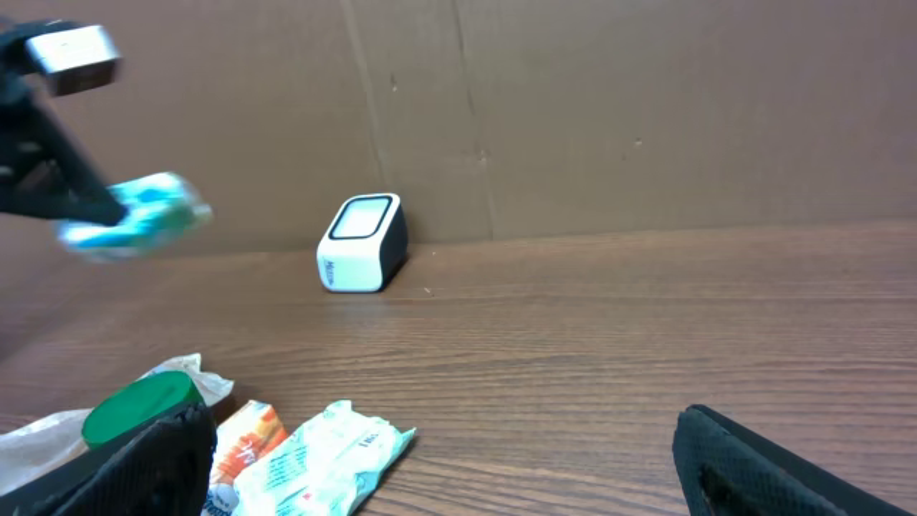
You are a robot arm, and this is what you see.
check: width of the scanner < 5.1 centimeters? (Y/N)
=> N
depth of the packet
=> 30.7 centimeters
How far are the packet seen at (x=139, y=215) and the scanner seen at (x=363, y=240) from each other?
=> 28.0 centimeters
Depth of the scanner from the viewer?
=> 57.0 centimeters
